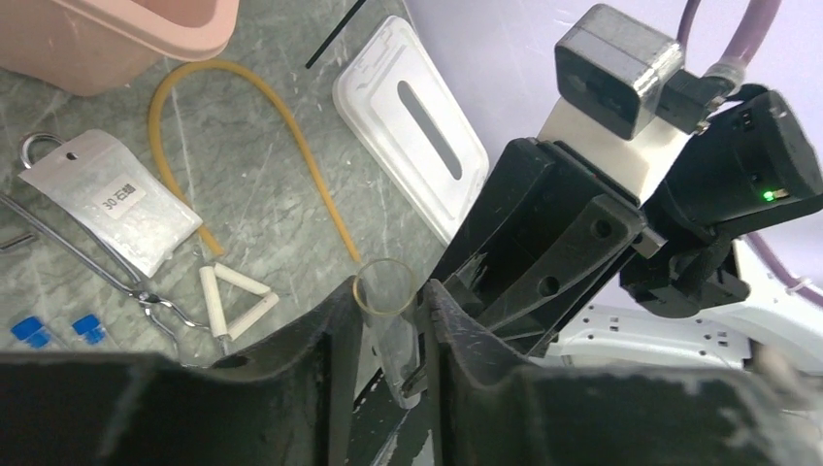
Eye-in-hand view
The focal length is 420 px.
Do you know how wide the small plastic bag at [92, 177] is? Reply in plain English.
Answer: 5.6 cm, roughly.
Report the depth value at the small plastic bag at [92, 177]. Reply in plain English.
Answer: Looks like 27.6 cm.
